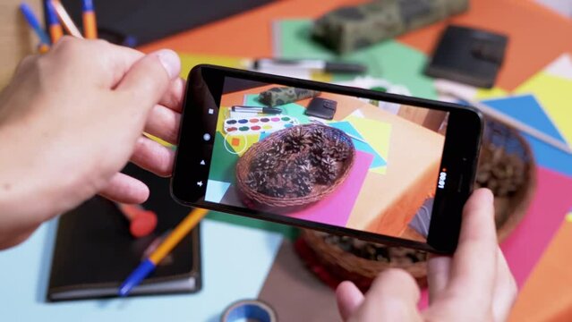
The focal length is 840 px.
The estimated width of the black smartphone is 7.8cm.
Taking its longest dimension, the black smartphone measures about 16.3cm.
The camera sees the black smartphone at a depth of 46.7cm.
